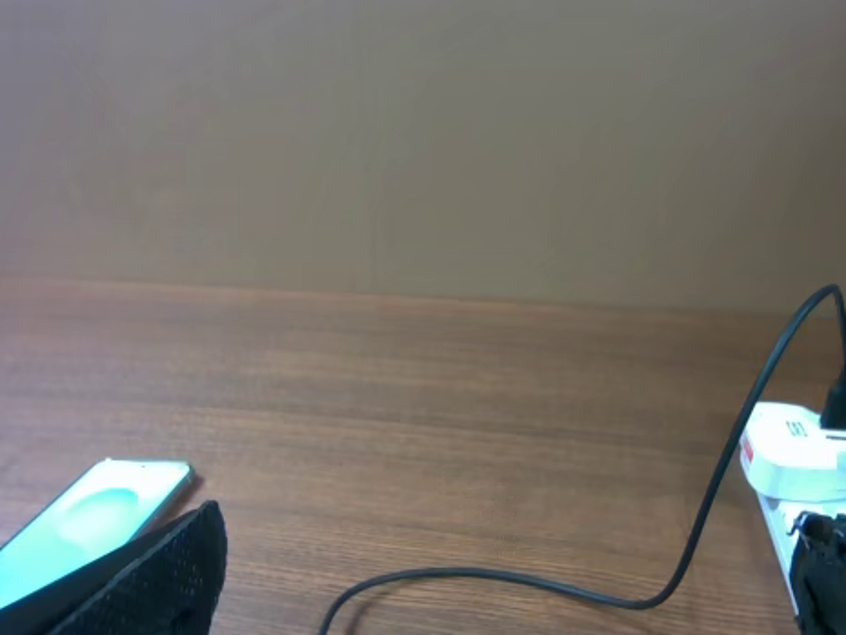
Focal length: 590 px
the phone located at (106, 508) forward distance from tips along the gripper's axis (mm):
195
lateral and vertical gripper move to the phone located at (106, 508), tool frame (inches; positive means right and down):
(-9.4, 6.7)
